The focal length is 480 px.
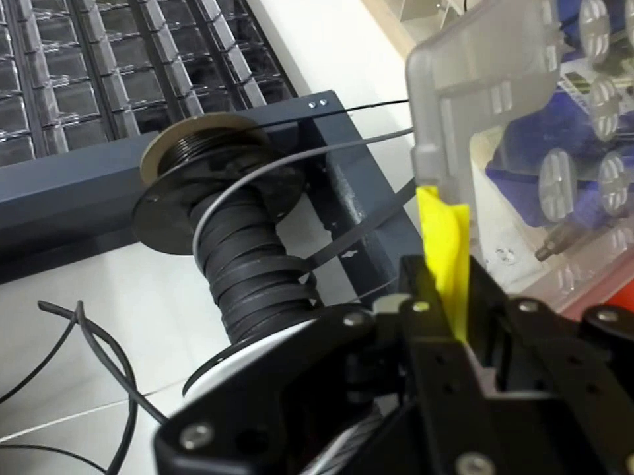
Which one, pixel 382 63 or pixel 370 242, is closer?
pixel 370 242

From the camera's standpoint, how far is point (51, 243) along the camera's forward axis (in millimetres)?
529

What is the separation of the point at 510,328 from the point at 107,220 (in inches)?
19.03

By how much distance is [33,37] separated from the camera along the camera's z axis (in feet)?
2.165

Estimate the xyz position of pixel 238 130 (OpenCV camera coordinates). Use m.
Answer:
(-0.071, -0.099, 0.454)

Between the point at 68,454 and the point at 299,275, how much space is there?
0.286 metres

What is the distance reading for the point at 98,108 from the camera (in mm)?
613

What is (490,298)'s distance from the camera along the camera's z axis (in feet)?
0.437

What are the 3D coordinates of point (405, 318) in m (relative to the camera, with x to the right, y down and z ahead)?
(0.023, 0.021, 0.122)

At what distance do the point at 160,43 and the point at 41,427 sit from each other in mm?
493

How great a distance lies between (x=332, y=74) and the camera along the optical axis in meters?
0.760

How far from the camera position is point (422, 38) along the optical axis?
737 mm

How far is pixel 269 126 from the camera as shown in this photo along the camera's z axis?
18.62 inches

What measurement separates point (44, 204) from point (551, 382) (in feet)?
1.542

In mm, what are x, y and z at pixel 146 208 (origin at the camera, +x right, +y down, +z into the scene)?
(-142, -25, 418)

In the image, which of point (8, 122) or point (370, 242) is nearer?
point (370, 242)

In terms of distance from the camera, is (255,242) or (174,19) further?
(174,19)

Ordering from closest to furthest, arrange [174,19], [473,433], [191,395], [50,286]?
[473,433] < [191,395] < [50,286] < [174,19]

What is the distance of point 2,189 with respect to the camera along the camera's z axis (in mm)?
438

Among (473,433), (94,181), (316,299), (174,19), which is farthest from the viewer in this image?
(174,19)

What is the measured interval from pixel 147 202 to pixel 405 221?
0.743ft

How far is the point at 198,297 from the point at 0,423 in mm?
212

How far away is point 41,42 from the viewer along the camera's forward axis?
656mm
